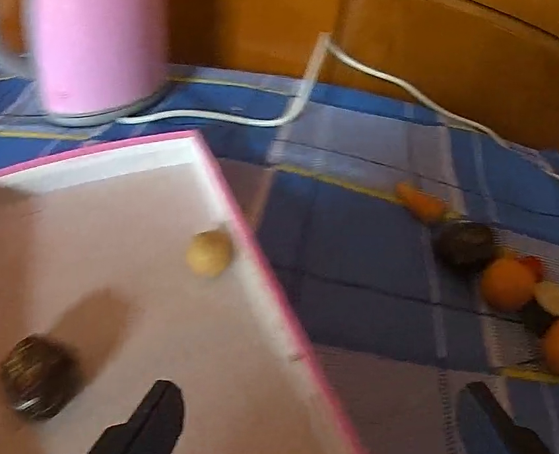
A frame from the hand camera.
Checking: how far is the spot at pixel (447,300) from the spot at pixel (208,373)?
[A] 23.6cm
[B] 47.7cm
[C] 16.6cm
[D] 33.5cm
C

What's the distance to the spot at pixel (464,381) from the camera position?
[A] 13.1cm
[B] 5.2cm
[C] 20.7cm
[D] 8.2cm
C

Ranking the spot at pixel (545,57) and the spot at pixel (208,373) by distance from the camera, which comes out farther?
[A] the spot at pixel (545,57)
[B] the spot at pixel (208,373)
A

